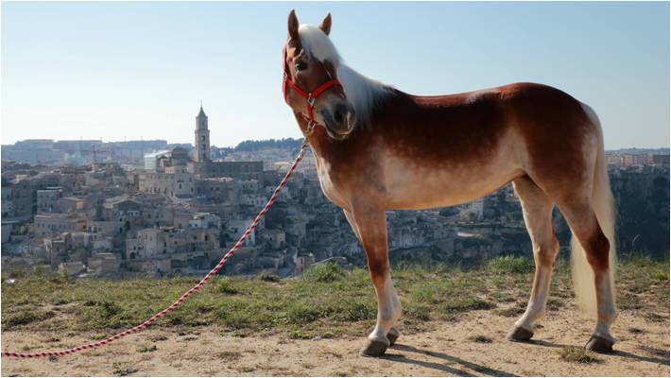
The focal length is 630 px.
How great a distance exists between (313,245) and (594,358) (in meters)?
54.9

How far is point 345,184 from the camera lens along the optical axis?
416 cm

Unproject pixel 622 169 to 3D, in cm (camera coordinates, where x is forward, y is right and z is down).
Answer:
(7681, 3472, -235)

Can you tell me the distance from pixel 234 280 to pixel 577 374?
4.59 metres

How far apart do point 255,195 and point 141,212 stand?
59.3 ft

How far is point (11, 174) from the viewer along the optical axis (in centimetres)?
7756

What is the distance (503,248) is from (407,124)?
52067 millimetres

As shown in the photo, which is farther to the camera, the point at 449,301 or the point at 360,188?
the point at 449,301

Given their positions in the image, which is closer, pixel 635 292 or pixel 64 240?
pixel 635 292

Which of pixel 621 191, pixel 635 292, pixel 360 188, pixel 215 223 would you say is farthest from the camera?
pixel 621 191

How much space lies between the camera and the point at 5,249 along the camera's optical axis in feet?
166

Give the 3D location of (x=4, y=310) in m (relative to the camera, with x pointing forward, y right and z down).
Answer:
(5.85, -3.05, 1.12)

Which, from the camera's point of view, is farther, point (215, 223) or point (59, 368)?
point (215, 223)

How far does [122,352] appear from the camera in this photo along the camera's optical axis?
4.49 m

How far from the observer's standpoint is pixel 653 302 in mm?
5812

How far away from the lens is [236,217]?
63.4 meters

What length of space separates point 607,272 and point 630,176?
74.3 meters

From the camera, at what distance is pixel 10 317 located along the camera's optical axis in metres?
5.50

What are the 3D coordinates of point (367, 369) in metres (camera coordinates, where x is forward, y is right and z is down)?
(3.99, 0.20, 1.13)

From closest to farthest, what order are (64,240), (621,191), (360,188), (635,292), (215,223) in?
(360,188), (635,292), (64,240), (215,223), (621,191)

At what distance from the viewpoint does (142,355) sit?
14.4ft

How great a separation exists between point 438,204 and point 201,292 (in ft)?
10.8

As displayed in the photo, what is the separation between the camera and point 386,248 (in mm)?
4234
